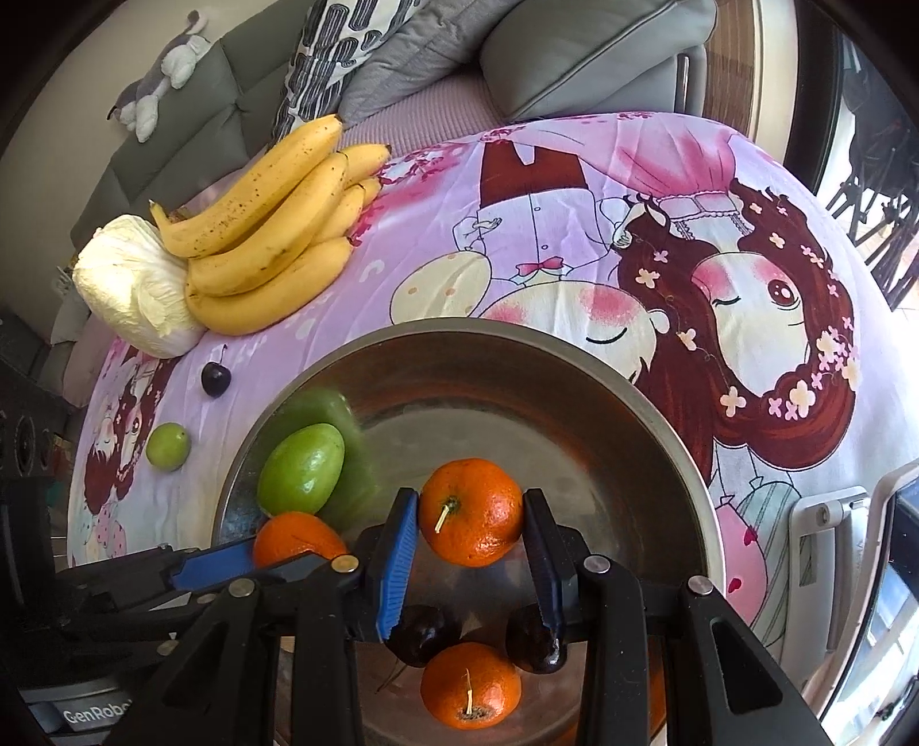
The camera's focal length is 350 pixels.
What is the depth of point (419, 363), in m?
0.16
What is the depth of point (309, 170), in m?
0.20
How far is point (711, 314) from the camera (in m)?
0.14
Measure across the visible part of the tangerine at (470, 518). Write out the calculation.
Actual size ≈ 3.7 cm
Edges: (470, 458), (470, 567)
Size in pixels = 567 - 458 = 109 px
